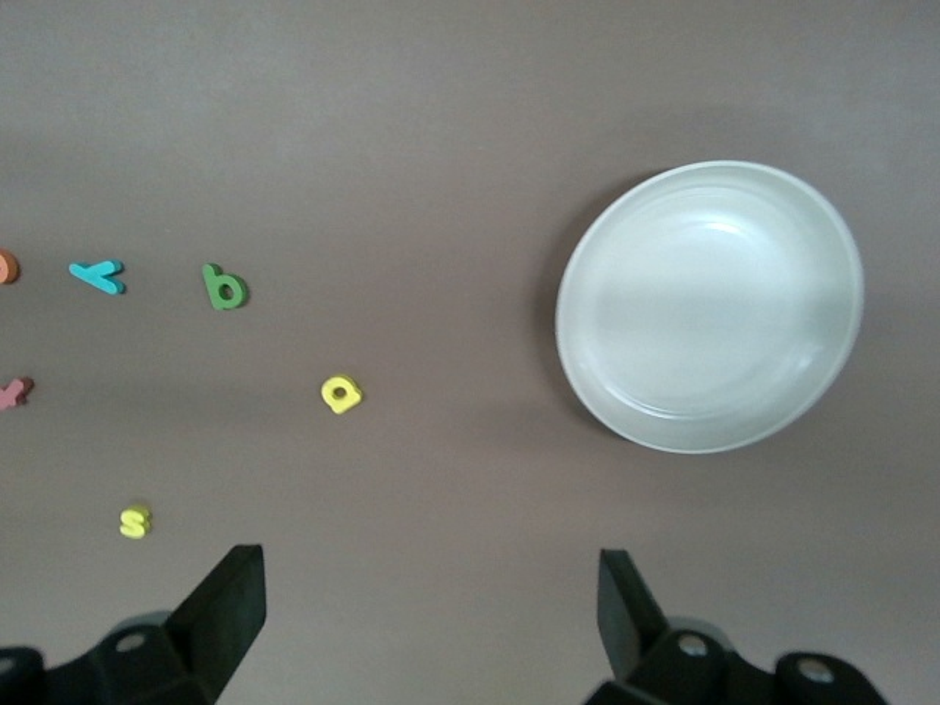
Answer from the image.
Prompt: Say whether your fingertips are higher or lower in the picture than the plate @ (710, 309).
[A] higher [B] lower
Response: B

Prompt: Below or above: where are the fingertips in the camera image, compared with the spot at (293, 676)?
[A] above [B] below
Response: A

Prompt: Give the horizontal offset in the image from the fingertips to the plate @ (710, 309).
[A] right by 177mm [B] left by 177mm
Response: A

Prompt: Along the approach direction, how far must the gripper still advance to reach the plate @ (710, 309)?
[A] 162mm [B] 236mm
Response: B

